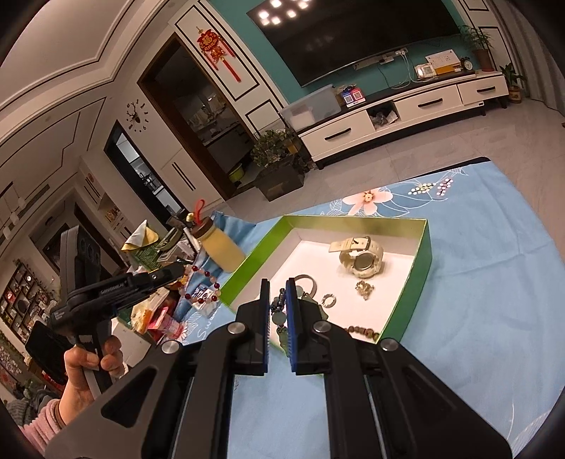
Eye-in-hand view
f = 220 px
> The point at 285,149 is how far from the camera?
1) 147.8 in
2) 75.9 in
2
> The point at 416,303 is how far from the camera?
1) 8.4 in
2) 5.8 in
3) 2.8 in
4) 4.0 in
1
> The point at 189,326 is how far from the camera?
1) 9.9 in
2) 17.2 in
2
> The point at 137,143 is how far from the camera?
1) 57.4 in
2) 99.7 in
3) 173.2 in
2
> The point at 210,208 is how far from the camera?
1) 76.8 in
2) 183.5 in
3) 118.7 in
3
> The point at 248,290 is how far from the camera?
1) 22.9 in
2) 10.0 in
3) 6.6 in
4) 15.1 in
4
